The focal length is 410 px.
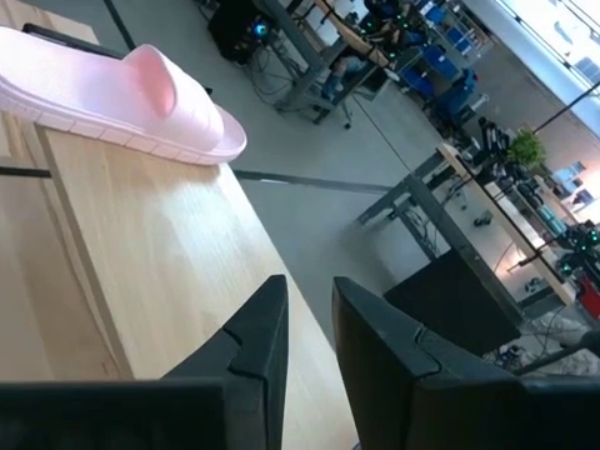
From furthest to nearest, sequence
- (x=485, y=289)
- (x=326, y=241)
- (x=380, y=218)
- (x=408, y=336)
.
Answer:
(x=380, y=218)
(x=326, y=241)
(x=485, y=289)
(x=408, y=336)

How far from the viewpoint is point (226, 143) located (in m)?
0.417

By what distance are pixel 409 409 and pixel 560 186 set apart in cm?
495.9

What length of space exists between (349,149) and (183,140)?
12.313 feet

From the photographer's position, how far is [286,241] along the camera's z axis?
2.363 meters

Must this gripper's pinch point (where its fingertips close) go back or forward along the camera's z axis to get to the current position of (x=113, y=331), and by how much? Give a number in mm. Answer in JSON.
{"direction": "forward", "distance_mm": 140}

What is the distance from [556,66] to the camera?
166.22 inches

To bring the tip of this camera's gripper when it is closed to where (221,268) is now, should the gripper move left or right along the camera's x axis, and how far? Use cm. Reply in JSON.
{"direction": "left", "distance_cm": 7.3}

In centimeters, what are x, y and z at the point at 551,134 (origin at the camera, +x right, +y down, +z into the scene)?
(257.8, -93.0, 427.2)

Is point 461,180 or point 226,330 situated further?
point 461,180

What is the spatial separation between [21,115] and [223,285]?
19.6 cm

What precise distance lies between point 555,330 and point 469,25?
3.523 meters

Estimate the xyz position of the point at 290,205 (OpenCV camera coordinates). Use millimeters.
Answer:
(-64, -126, 2645)

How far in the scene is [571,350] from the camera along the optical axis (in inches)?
102.52

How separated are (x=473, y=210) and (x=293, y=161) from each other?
1315 millimetres

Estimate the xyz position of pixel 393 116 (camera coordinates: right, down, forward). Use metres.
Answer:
(1.135, -1.328, 5.049)

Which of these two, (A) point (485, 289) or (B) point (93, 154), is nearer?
(B) point (93, 154)

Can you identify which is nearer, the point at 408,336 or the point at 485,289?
the point at 408,336

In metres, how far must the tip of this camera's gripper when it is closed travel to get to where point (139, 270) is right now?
0.214

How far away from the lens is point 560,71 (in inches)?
165.54

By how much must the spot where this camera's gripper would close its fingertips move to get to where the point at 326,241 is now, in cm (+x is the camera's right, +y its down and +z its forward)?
(16.5, 9.1, 255.1)

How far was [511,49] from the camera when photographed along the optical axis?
4.429 m

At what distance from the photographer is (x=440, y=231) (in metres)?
2.707

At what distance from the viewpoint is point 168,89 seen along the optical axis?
13.94 inches

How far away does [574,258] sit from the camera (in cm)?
267.1

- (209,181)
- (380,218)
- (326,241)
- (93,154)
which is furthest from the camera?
(380,218)

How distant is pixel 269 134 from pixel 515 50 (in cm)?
310.3
